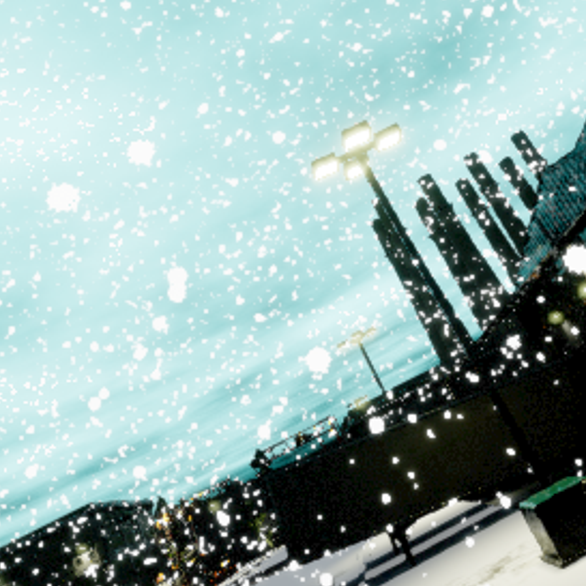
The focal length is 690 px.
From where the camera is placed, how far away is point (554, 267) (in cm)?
3239

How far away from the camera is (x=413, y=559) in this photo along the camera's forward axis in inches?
879

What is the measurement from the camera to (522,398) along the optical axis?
22986mm

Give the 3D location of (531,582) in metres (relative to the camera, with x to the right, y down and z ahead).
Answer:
(4.29, 5.02, 13.03)

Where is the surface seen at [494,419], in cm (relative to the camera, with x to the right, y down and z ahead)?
(659, 388, 2290)

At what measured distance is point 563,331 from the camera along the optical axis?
35346mm

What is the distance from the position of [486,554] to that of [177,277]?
15338mm

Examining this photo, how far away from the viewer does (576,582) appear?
1155 cm

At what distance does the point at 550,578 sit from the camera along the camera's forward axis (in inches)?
496

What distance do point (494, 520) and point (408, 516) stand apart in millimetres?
2815

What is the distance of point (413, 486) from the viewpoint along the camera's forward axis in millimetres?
22646

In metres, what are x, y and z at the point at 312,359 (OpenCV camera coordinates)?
(0.13, 0.37, 4.30)

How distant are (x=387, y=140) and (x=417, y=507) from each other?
11863 millimetres

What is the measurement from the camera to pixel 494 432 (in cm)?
2280

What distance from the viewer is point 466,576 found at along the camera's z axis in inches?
653
